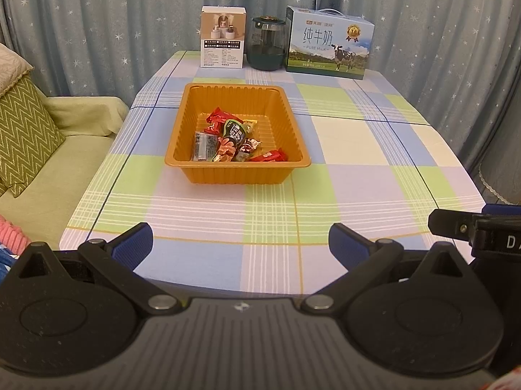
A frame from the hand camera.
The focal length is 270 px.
To drag the orange tray at <265, 103> across to the white box at <223, 25>, does it go up or down in the image? -> Up.
Assess: is the orange tray at <265, 103> too wide for a finger spread of 0.1 metres? Yes or no? -> Yes.
